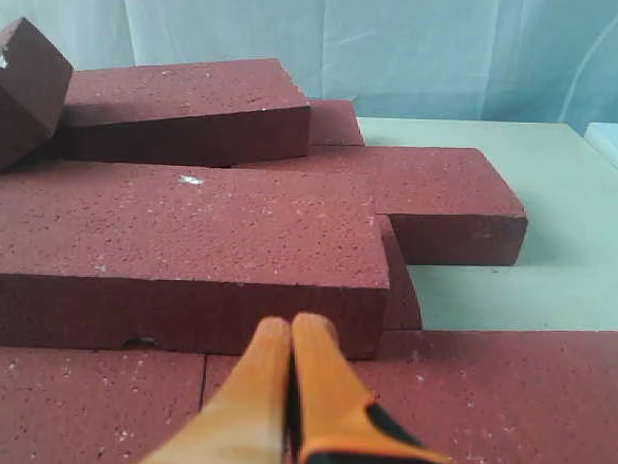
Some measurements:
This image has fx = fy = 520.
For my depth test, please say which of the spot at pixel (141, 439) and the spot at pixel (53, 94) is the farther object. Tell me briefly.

The spot at pixel (53, 94) lies farther out.

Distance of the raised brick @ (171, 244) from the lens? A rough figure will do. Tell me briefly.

Its depth is about 27cm.

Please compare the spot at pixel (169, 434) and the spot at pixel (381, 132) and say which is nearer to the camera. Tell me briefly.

Looks like the spot at pixel (169, 434).

